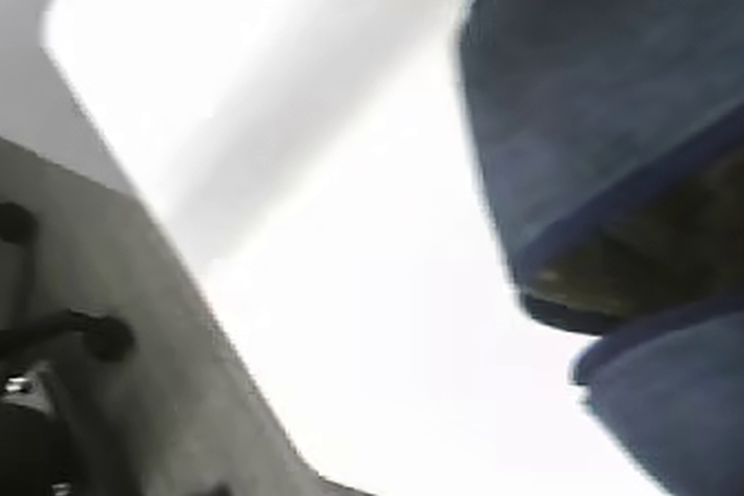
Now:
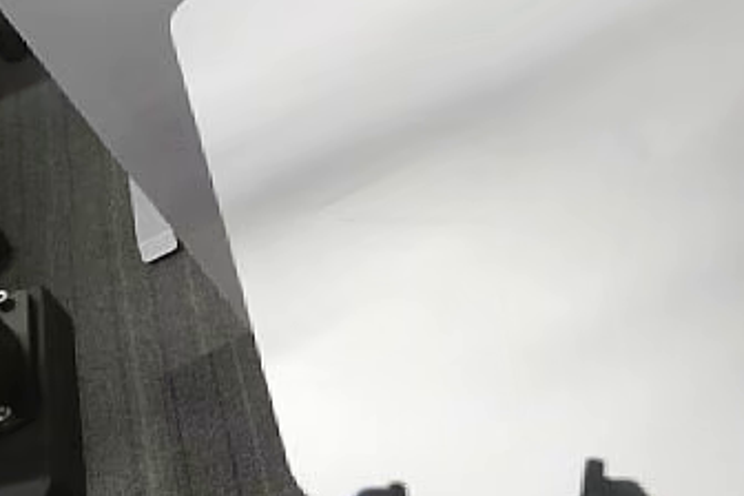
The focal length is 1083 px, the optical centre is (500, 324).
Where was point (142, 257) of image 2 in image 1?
hidden
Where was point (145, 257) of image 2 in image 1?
hidden
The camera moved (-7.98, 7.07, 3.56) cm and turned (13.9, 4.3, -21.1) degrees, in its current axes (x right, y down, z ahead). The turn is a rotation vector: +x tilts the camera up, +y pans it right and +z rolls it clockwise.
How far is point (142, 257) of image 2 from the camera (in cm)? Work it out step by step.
Match in image 1: hidden, so can't triangulate
Depth ~ 172.8 cm
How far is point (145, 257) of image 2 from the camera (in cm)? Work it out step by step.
Match in image 1: hidden, so can't triangulate
Depth ~ 169.1 cm
